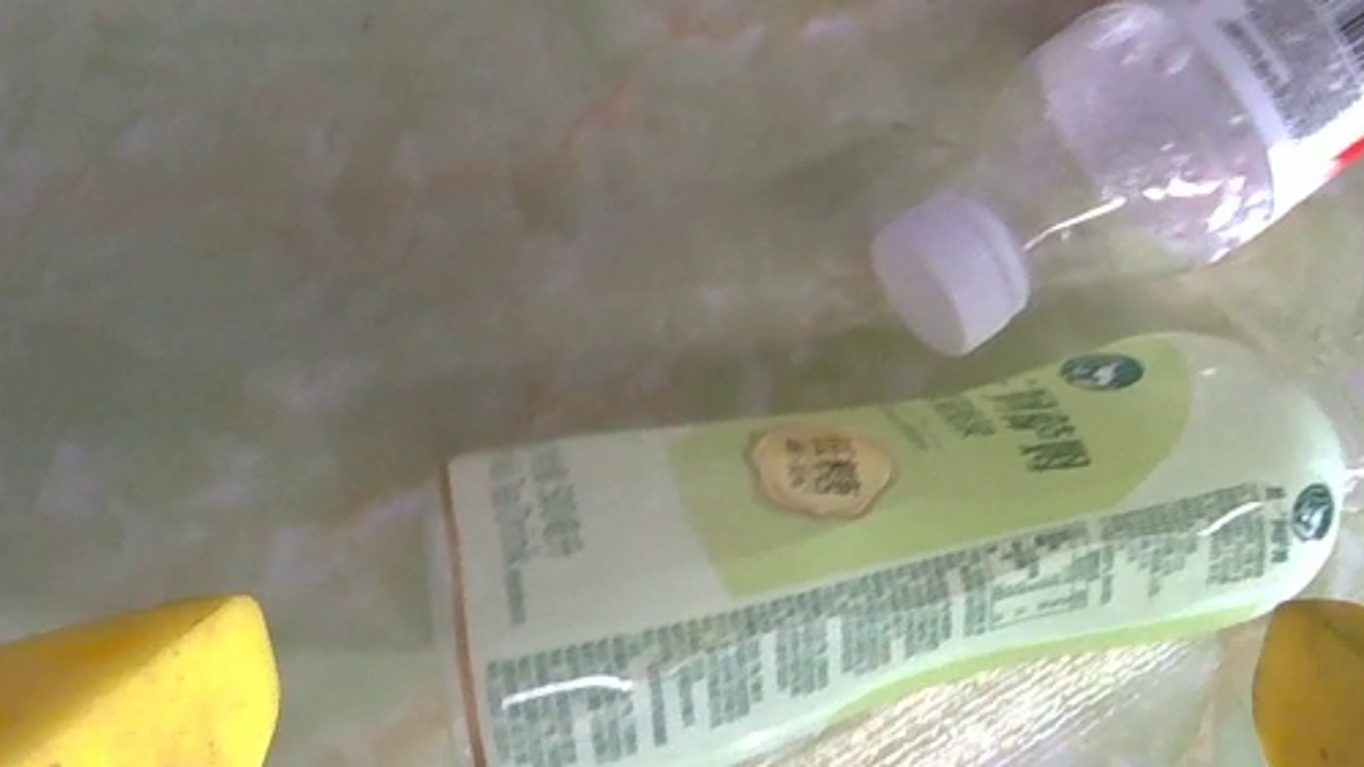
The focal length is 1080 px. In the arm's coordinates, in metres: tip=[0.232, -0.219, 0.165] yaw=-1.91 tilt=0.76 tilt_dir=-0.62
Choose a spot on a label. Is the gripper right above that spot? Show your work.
Label: at (1310, 45)
Going straight down, the gripper lands at: (633, 534)
Error right in the image ≈ 0.140 m
Error up in the image ≈ 0.100 m
Image right, in the arm's axes = (cos(yaw), sin(yaw)) = (cos(-1.91), sin(-1.91)) = (-0.333, -0.943)
Image up, in the arm's axes = (-sin(yaw), cos(yaw)) = (0.943, -0.333)
Move = error right × image right + error up × image up = 0.140 × (-0.333, -0.943) + 0.100 × (0.943, -0.333) = (0.048, -0.165) m
Goal = tip + move = (0.232, -0.219) + (0.048, -0.165) = (0.280, -0.384) m
Length of the move = √(0.048² + (-0.165)²) = 0.172 m
Lined up (within 0.02 m)? 0.172 ≥ 0.02, so no
